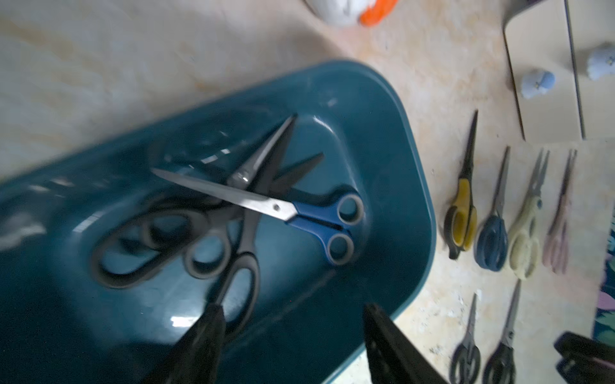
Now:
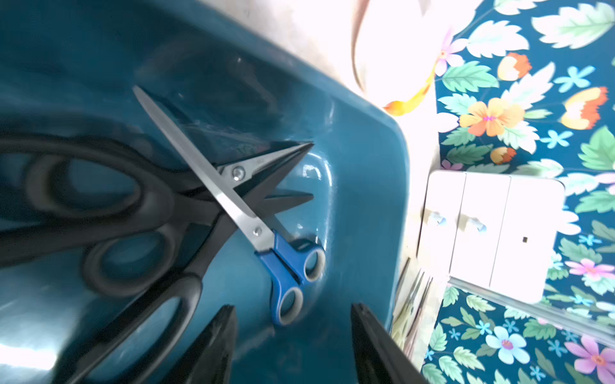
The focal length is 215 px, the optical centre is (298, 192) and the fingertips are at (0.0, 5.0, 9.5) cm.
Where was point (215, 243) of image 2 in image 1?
[250, 228]
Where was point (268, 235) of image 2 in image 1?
[287, 206]
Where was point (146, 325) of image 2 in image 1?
[237, 290]
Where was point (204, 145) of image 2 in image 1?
[217, 170]
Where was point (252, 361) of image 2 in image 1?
[323, 296]
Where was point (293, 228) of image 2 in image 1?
[317, 188]
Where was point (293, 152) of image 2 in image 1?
[282, 133]
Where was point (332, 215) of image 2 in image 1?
[351, 159]
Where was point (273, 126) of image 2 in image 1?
[263, 122]
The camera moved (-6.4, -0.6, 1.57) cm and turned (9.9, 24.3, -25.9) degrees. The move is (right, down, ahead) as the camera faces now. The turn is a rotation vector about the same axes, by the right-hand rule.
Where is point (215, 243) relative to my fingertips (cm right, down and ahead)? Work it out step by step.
In image 1: (250, 228)
Lens distortion: small
With the camera's turn undone = (250, 228) rotated by (-9.9, -24.3, 25.9) degrees = (110, 224)
Disparity in x = 110 − 215 = -105 px
Pixels from centre = 110 − 298 = -188 px
Depth = (focal length × move right − pixels from centre × move ahead) / disparity = (215 × (-6.4) − (-188) × 1.57) / (-105) = (-1376 − (-295.16)) / (-105) = -1080.84 / (-105) = 10.3 cm
Right of the camera = (x − centre x) × depth / focal length = (215 − 298) × 10.3 / 215 = -4.0 cm
Down from the camera = (y − centre y) × depth / focal length = (243 − 192) × 10.3 / 215 = 2.4 cm
From the fingertips = (right, down, depth) − fingertips = (-4.0, 2.4, 10.3) − (0.0, 5.0, 9.5) = (-4.0, -2.6, 0.8) cm
Between the fingers? no
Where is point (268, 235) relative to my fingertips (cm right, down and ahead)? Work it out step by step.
In image 1: (287, 206)
Lens distortion: small
With the camera's turn undone = (287, 206) rotated by (-9.9, -24.3, 25.9) degrees = (174, 218)
Disparity in x = 174 − 268 = -94 px
Pixels from centre = 174 − 298 = -124 px
Depth = (focal length × move right − pixels from centre × move ahead) / disparity = (215 × (-6.4) − (-124) × 1.57) / (-94) = (-1376 − (-194.68)) / (-94) = -1181.32 / (-94) = 12.6 cm
Right of the camera ≈ -1.7 cm
Down from the camera ≈ 2.3 cm
From the fingertips = (right, down, depth) − fingertips = (-1.7, 2.3, 12.6) − (0.0, 5.0, 9.5) = (-1.7, -2.7, 3.1) cm
Between the fingers? no
